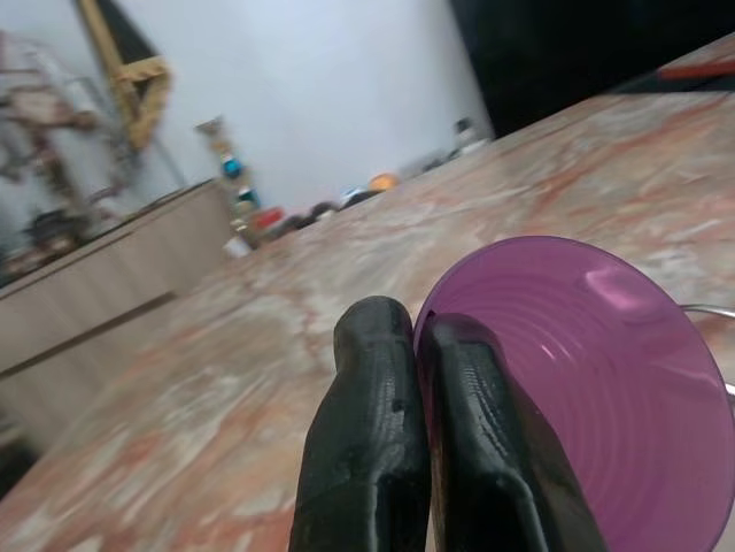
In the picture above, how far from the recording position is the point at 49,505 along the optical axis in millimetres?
401

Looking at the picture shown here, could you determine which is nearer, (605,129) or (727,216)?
(727,216)

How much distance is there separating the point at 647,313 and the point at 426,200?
25.61 inches

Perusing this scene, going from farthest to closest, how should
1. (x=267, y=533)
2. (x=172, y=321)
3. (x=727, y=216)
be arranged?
1. (x=172, y=321)
2. (x=727, y=216)
3. (x=267, y=533)

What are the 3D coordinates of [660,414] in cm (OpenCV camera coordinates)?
(7.4, 3.5, 11.6)

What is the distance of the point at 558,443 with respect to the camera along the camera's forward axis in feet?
0.215

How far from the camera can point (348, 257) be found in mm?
661

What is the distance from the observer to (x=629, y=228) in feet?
1.253

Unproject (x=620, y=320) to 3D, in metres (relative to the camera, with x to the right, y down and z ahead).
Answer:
(0.067, 0.012, 0.123)

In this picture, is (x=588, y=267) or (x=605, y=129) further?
(x=605, y=129)

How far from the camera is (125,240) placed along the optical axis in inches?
38.93

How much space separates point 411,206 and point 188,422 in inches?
19.12

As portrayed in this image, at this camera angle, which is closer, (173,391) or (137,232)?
(173,391)

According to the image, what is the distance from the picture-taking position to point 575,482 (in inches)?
2.42

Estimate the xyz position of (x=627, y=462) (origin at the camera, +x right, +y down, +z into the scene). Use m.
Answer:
(0.066, 0.048, 0.118)

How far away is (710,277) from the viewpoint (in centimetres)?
28.4

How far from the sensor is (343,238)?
2.508 ft

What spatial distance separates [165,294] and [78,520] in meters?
0.739

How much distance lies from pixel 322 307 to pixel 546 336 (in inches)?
16.20

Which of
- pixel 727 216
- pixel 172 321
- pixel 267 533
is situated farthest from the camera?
pixel 172 321

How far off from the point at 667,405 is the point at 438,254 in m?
0.407

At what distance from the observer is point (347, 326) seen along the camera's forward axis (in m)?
0.092

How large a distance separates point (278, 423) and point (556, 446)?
31.6 centimetres
